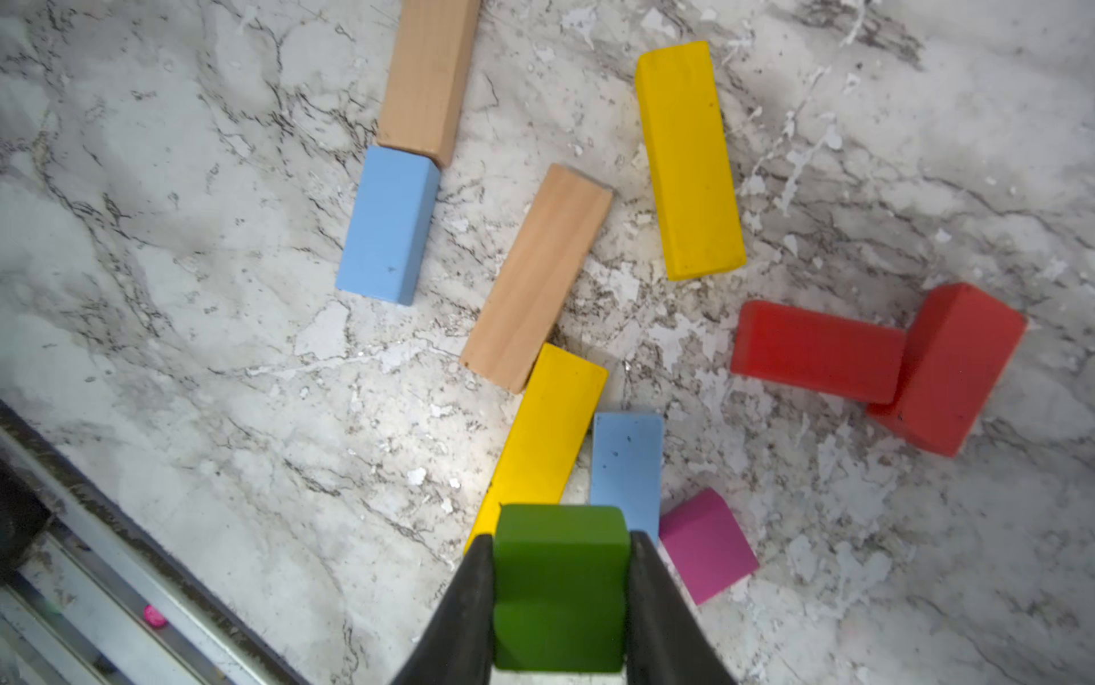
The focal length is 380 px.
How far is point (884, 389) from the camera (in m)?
0.154
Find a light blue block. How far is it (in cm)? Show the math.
Pixel: (397, 191)
Opposite edges: (352, 216), (427, 233)
Apparent size = sqrt((427 - 352)**2 + (233 - 216)**2) = 77 px
Actual size ~ 3.2 cm
Depth = focal length * actual size / apparent size = 380 * 3.2 / 77 = 15.8 cm
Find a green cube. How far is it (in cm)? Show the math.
Pixel: (560, 548)
Opposite edges: (495, 586), (626, 589)
Apparent size = sqrt((626 - 495)**2 + (589 - 586)**2) = 131 px
Actual size ~ 2.7 cm
Depth = focal length * actual size / apparent size = 380 * 2.7 / 131 = 7.8 cm
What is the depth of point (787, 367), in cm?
15.6
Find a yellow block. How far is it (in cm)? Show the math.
Pixel: (674, 77)
Opposite edges: (669, 47), (708, 274)
Apparent size = sqrt((708 - 669)**2 + (274 - 47)**2) = 230 px
Actual size ~ 9.2 cm
Depth = focal length * actual size / apparent size = 380 * 9.2 / 230 = 15.2 cm
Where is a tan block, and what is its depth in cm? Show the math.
Pixel: (572, 203)
Opposite edges: (488, 379), (584, 177)
Apparent size = sqrt((584 - 488)**2 + (379 - 177)**2) = 224 px
Actual size ~ 9.0 cm
Depth = focal length * actual size / apparent size = 380 * 9.0 / 224 = 15.3 cm
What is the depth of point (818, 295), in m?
0.172
